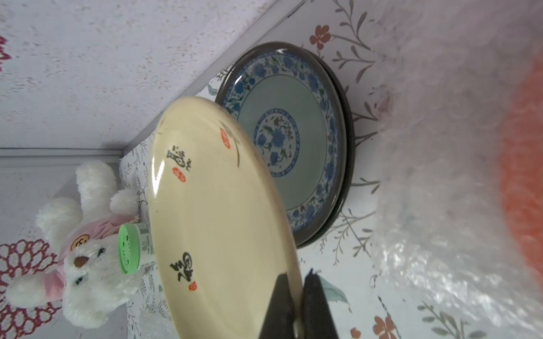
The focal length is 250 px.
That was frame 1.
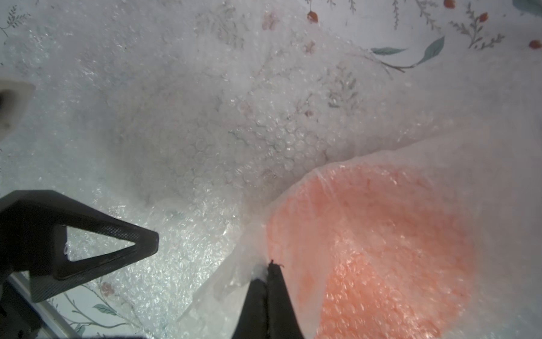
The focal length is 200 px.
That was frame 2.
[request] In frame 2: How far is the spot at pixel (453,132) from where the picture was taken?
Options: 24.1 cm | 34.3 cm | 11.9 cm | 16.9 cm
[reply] 16.9 cm
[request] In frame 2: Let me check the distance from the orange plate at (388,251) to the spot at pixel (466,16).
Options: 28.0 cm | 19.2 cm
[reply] 19.2 cm
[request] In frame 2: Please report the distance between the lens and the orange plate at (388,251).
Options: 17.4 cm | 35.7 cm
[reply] 17.4 cm
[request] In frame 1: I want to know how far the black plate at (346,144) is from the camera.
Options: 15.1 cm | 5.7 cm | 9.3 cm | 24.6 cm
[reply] 15.1 cm
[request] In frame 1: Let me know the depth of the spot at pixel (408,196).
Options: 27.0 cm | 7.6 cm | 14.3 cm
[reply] 14.3 cm
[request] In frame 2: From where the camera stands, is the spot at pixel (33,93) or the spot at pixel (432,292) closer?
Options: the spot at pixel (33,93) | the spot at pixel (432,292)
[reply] the spot at pixel (432,292)
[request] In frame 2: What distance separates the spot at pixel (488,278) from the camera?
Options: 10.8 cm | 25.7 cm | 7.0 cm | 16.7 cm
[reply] 16.7 cm
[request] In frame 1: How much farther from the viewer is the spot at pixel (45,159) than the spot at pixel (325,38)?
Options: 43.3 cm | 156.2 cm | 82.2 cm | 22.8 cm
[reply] 43.3 cm
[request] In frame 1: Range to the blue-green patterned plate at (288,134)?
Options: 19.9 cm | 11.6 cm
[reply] 19.9 cm
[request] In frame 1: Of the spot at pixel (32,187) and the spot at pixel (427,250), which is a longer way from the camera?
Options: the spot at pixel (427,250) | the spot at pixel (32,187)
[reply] the spot at pixel (32,187)
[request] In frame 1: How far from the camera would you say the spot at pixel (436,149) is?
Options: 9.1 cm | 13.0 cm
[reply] 13.0 cm
